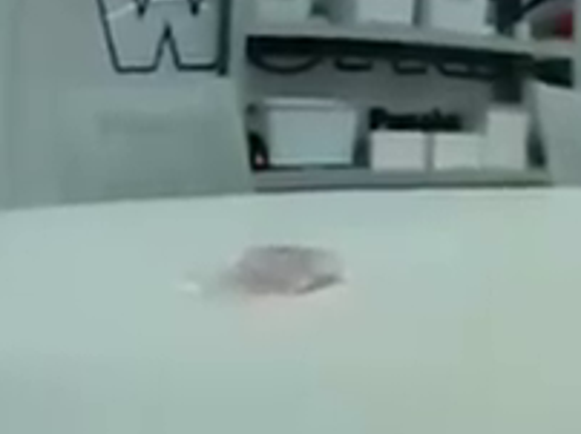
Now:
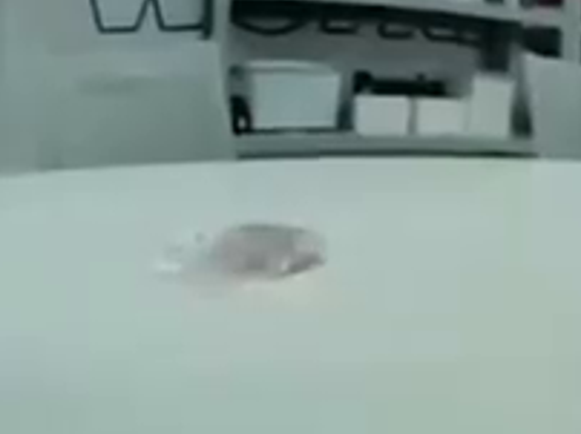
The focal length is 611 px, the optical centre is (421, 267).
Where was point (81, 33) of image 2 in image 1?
[99, 72]
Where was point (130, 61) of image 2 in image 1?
[148, 100]
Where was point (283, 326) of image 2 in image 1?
[301, 337]
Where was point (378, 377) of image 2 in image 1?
[391, 379]
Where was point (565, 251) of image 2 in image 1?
[575, 268]
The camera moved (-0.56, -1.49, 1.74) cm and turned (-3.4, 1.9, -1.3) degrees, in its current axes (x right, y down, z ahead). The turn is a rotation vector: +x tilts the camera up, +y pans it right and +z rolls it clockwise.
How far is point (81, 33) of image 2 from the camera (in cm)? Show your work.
In image 1: (99, 72)
Lens distortion: too large to triangulate
Estimated depth ≈ 217.1 cm
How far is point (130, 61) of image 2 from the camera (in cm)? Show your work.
In image 1: (148, 100)
Lens distortion: too large to triangulate
Estimated depth ≈ 121.5 cm
